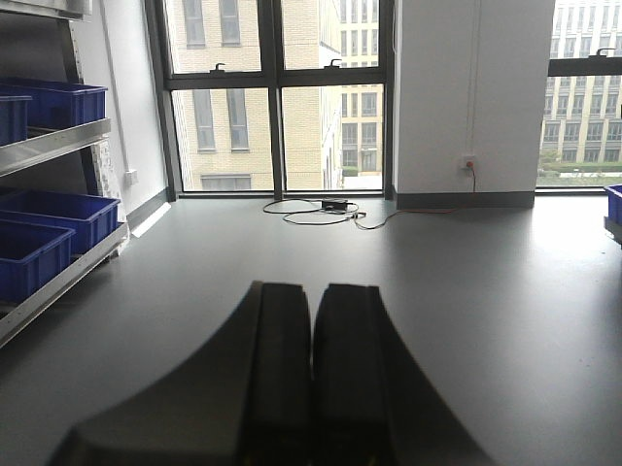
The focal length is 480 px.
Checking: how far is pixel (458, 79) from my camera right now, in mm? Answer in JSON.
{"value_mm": 2823}
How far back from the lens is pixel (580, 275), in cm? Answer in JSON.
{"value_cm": 209.9}
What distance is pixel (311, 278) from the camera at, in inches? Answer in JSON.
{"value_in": 85.2}
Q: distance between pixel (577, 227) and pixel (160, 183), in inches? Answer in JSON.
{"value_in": 100.0}
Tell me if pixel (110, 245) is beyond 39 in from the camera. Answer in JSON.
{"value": true}
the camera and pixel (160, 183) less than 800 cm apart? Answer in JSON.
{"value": true}
